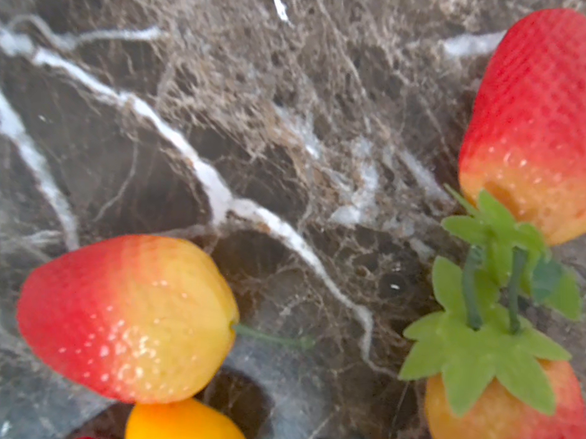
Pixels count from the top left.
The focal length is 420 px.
What's the end-to-end length of the gripped strawberry @ (x=126, y=312)?
1) 2.9 centimetres 2) 5.9 centimetres
-> 2
